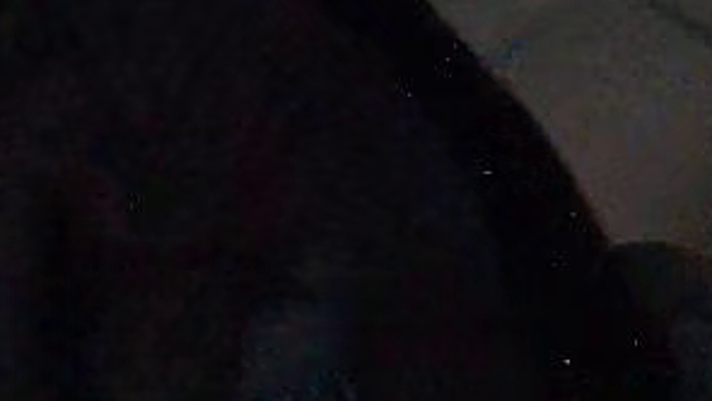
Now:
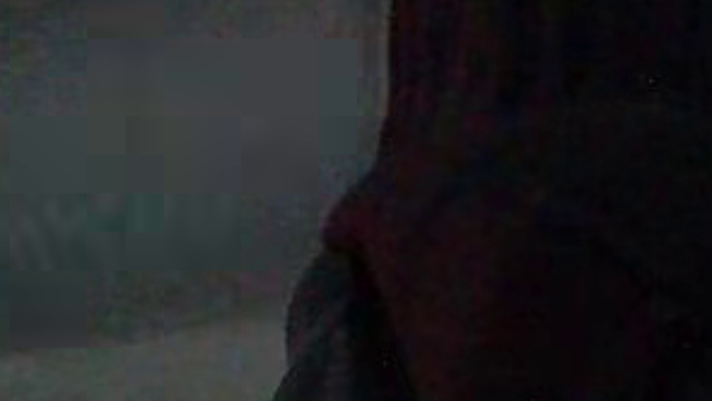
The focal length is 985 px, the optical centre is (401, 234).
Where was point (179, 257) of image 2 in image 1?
out of view
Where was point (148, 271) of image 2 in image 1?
out of view
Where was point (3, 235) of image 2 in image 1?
out of view
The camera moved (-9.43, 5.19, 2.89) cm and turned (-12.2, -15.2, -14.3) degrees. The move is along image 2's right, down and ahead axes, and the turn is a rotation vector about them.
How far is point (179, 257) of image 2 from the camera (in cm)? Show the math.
In image 1: out of view, so can't triangulate
Depth by eye ≈ 57.5 cm
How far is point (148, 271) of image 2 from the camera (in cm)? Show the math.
In image 1: out of view, so can't triangulate
Depth by eye ≈ 58.3 cm
